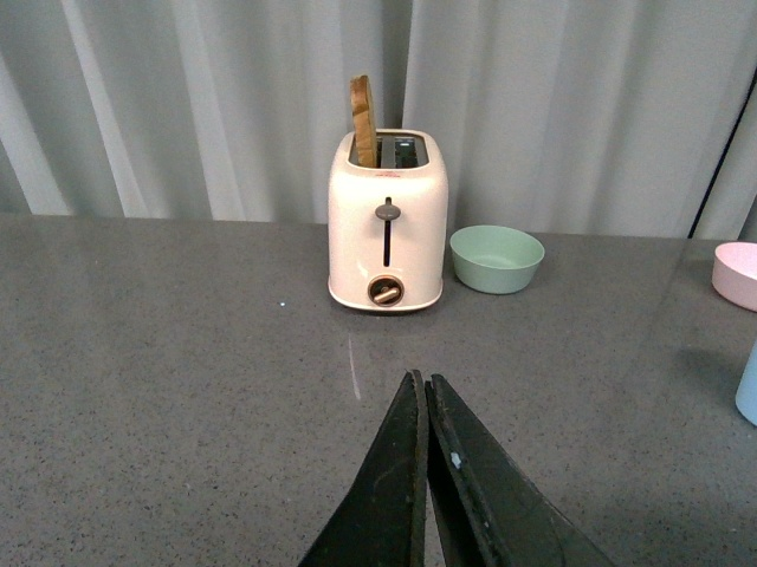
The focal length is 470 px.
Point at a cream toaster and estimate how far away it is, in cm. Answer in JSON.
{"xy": [388, 219], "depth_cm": 44.2}
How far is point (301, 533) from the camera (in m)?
0.323
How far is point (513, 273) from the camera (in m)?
0.564
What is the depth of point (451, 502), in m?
0.076
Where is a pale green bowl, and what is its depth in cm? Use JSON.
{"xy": [498, 258], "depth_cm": 66.7}
